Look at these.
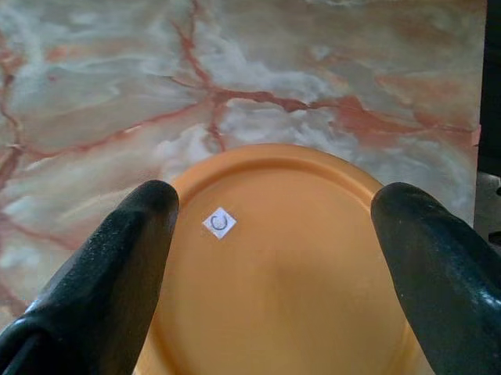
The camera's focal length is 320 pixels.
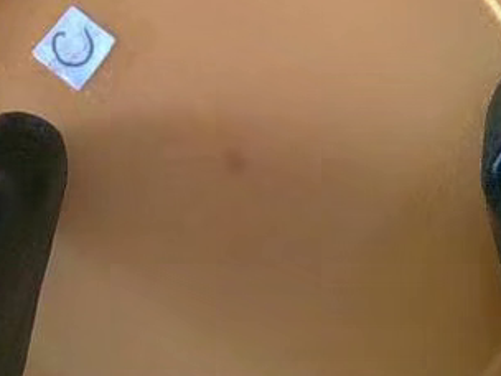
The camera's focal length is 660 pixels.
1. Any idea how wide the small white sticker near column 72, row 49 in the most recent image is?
0.4in.
